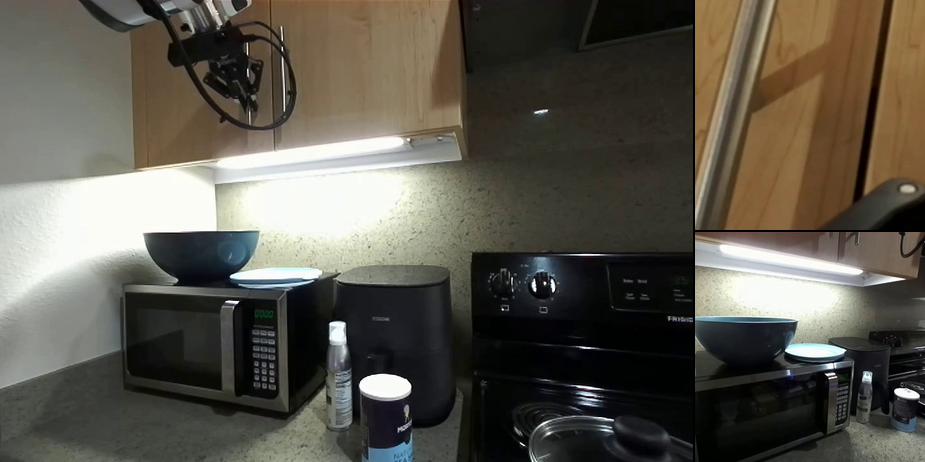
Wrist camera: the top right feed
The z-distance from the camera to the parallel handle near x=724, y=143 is 15.3 cm.
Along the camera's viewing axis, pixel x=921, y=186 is 11.9 cm out.
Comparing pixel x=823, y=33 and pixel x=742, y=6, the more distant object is pixel x=823, y=33.
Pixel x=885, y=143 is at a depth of 18.2 cm.
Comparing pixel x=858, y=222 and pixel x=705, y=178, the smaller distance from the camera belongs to pixel x=858, y=222.
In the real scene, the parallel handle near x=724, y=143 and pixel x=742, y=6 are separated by 4.9 cm, point to point.
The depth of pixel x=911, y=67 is 19.1 cm.
